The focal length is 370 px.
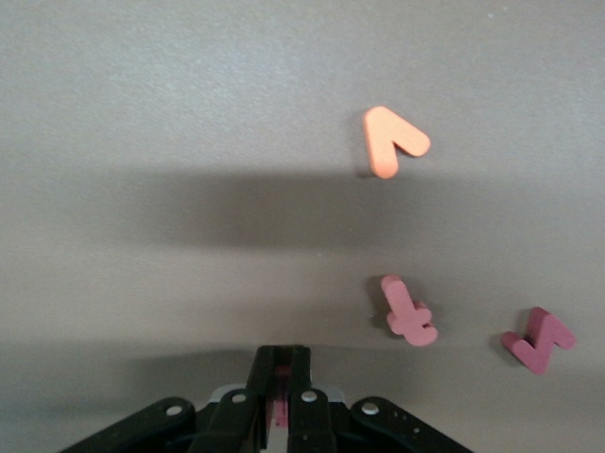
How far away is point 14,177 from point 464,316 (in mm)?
189

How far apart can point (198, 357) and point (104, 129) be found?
0.098 meters

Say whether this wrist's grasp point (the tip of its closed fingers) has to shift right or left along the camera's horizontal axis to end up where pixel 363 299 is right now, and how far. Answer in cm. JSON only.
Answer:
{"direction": "right", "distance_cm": 3.5}

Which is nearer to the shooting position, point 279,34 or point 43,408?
point 279,34

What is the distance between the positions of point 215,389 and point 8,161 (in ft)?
0.395

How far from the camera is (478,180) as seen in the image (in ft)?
0.485

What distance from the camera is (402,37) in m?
0.133

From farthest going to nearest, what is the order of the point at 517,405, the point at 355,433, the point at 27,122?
the point at 517,405
the point at 27,122
the point at 355,433

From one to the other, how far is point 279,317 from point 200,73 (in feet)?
0.328

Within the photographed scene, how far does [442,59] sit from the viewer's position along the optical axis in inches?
5.35

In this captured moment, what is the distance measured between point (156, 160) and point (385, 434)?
0.118 meters

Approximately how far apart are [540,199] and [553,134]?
0.087 ft

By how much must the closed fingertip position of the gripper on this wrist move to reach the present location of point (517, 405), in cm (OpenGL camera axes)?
(11.3, -2.2, -1.1)

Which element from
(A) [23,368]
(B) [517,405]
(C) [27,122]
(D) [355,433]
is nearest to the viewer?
(D) [355,433]

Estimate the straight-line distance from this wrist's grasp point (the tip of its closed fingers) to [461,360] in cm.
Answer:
8.2

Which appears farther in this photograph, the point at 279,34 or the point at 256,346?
the point at 256,346

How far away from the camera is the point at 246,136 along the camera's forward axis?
0.449ft

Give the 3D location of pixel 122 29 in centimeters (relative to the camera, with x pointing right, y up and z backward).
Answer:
(-6.3, 6.9, -12.5)

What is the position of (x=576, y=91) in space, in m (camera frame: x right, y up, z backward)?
(0.106, 0.055, -0.142)

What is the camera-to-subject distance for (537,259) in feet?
0.519

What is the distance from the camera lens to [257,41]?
0.129 m

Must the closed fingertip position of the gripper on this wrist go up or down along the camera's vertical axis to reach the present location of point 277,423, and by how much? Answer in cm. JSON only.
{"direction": "down", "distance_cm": 2.0}

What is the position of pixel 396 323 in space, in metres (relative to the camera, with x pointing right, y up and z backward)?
(0.038, -0.039, -0.153)

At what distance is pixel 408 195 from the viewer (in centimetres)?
14.7

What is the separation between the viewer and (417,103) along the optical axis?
13.9cm

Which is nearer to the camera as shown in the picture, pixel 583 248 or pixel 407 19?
pixel 407 19

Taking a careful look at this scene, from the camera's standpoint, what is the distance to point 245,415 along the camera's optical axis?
108mm
